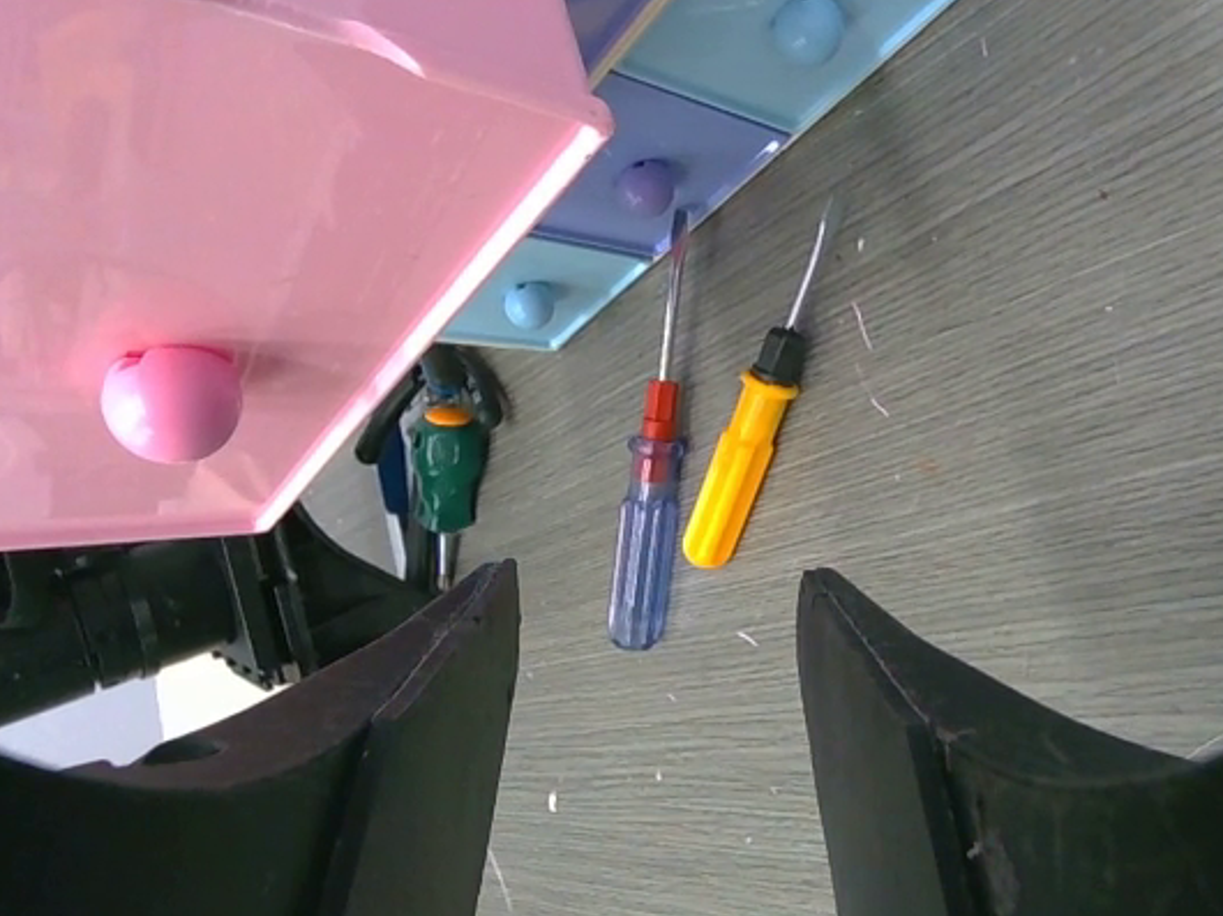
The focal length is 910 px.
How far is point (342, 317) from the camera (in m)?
0.14
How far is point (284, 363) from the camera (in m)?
0.14
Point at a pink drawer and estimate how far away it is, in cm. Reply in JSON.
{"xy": [268, 185], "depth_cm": 10.6}
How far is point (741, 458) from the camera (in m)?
0.30
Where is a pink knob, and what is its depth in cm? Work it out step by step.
Pixel: (169, 400)
Edges: (170, 347), (170, 462)
Span in pixels = 462 - 347 = 115 px
Physical span ≈ 1.7 cm
Distance from the camera = focal length · physical span / span in pixels = 910 · 1.7 / 115 = 13.5 cm
